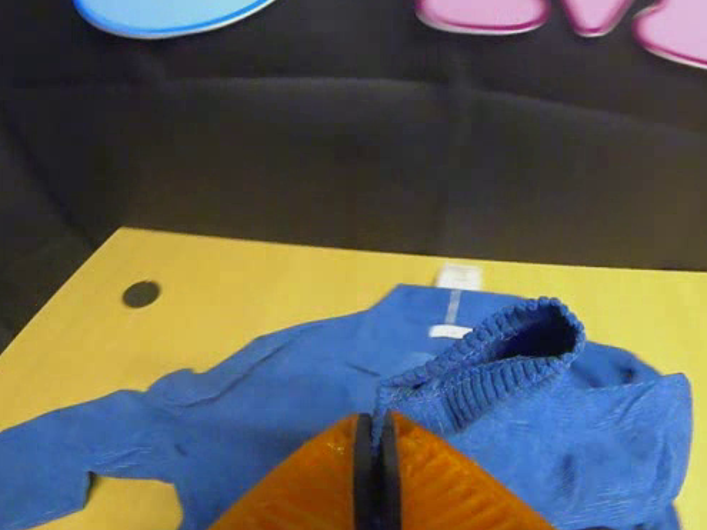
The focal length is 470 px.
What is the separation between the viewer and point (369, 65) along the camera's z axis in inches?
16.60

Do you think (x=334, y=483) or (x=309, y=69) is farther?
(x=309, y=69)

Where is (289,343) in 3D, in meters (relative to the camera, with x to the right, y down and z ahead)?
(-0.069, 0.096, 0.482)

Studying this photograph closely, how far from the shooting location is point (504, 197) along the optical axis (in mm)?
515

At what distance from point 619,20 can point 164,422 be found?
0.61m

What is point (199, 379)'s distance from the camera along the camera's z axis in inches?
16.84

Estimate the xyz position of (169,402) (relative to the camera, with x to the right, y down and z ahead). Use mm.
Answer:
(-178, 153, 402)

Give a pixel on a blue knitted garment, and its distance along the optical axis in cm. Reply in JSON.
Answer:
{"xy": [300, 396], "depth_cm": 41.9}

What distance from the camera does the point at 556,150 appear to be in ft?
1.48

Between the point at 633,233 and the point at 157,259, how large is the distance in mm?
658

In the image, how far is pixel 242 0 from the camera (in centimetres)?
38.2

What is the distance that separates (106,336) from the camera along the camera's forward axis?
1.629 ft

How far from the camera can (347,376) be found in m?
0.44

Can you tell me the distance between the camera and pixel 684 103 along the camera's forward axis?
0.36 m

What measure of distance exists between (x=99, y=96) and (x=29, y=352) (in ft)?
1.27

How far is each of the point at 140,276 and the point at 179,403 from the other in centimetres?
27.1

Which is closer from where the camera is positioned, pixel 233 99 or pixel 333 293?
pixel 233 99

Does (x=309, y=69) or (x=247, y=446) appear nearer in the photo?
(x=247, y=446)
